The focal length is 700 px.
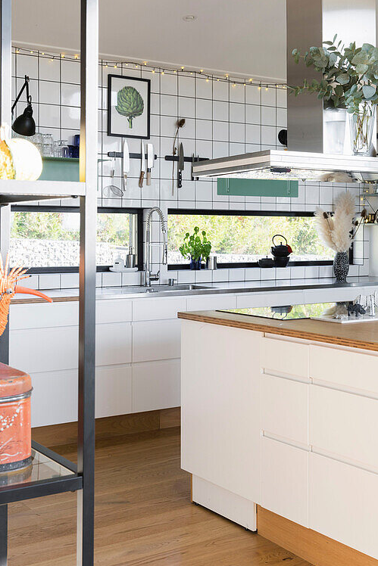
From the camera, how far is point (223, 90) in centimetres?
519

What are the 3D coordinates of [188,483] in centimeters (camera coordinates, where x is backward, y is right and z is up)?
(-359, 0, -101)

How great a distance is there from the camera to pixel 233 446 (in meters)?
3.05

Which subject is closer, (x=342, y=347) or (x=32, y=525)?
(x=342, y=347)

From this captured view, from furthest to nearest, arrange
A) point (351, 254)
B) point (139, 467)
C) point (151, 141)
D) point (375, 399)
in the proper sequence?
point (351, 254), point (151, 141), point (139, 467), point (375, 399)

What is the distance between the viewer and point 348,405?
2493mm

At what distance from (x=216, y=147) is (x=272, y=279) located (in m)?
1.11

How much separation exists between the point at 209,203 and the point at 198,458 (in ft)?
7.73

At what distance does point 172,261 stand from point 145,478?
6.00 feet

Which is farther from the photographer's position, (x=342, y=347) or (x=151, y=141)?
(x=151, y=141)

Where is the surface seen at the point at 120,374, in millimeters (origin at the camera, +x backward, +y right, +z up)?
(-4278, -409, -553)

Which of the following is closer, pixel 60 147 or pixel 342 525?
pixel 342 525

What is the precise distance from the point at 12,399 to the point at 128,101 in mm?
3954

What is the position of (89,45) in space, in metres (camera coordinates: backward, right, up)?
(-1.13, -0.16, 0.39)

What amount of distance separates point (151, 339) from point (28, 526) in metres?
1.52

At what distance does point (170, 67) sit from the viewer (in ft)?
16.1

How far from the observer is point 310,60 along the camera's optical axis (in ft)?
9.59

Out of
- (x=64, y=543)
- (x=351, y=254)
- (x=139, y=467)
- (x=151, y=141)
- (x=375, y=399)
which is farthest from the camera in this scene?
(x=351, y=254)

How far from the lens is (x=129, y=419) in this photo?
14.7ft

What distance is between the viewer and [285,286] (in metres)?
4.96

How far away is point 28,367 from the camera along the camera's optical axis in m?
3.99

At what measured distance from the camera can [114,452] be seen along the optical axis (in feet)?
13.5

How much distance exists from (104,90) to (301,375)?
9.19 feet
